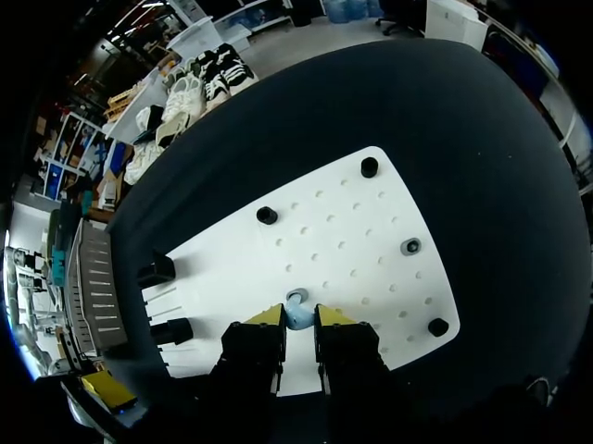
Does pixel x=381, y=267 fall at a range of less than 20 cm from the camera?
yes
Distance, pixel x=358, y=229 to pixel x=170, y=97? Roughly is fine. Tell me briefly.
Close to 89 cm.
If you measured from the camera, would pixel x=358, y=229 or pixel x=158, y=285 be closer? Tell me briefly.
Looks like pixel x=358, y=229.
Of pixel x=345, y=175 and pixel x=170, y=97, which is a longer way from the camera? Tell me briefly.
The more distant is pixel x=170, y=97.
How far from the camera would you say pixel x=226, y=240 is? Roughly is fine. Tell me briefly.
15 cm from the camera.
